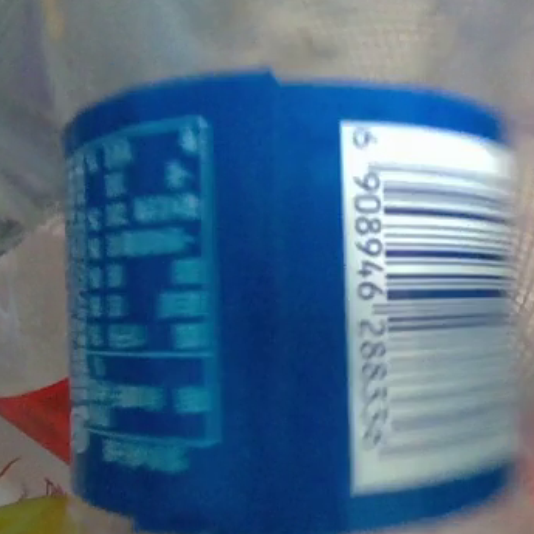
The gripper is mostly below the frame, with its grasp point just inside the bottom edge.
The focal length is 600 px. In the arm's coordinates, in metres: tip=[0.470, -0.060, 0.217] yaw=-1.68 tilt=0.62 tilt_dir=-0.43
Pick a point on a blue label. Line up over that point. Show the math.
Blue label: pixel (284, 314)
Going straight down, the gripper lands at: (320, 533)
Offset right in the image ≈ -0.009 m
Offset up in the image ≈ 0.031 m
Image right, in the arm's axes = (cos(yaw), sin(yaw)) = (cos(-1.68), sin(-1.68)) = (-0.109, -0.994)
Image up, in the arm's axes = (-sin(yaw), cos(yaw)) = (0.994, -0.109)
Move = offset right × image right + offset up × image up = -0.009 × (-0.109, -0.994) + 0.031 × (0.994, -0.109) = (0.032, 0.006) m
Goal = tip + move = (0.470, -0.060) + (0.032, 0.006) = (0.502, -0.054) m
Length of the move = √(0.032² + 0.006²) = 0.033 m
Lined up already (within 0.02 m)? 0.033 ≥ 0.02, so no
